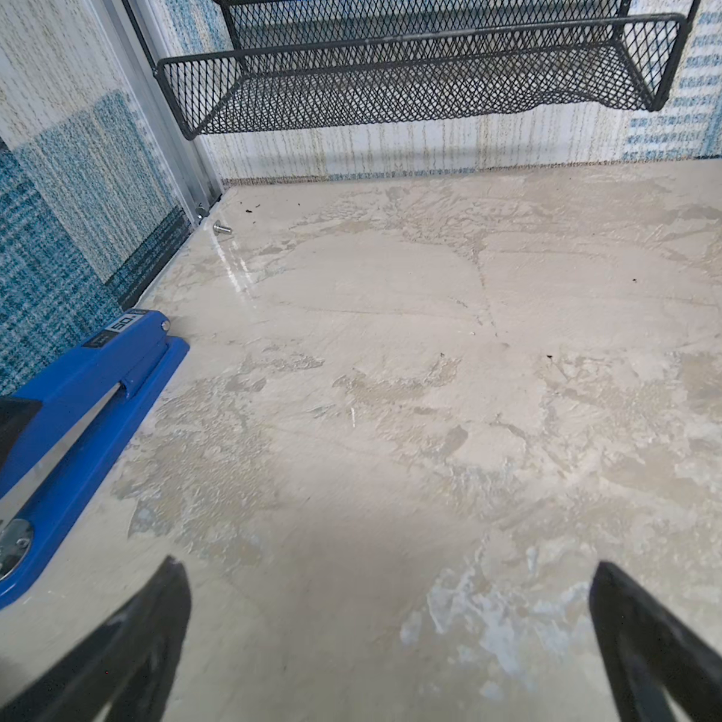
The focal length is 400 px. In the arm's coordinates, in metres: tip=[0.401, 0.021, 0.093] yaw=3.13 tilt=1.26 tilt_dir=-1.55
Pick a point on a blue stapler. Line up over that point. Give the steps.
Blue stapler: pixel (72, 425)
Spot straight below the gripper: (408, 656)
Gap right in the image ≈ -0.160 m
Gap up in the image ≈ 0.088 m
Image right, in the arm's axes = (cos(yaw), sin(yaw)) = (cos(3.13), sin(3.13)) = (-1.000, 0.012)
Image up, in the arm's axes = (-sin(yaw), cos(yaw)) = (-0.012, -1.000)
Move = gap right · image right + gap up · image up = -0.160 · (-1.000, 0.012) + 0.088 · (-0.012, -1.000) = (0.159, -0.090) m
Target = tip + move = (0.401, 0.021) + (0.159, -0.090) = (0.560, -0.069) m
Distance to move = √(0.159² + (-0.090)²) = 0.183 m
Lined up before moving (within 0.02 m)? 0.183 ≥ 0.02, so no
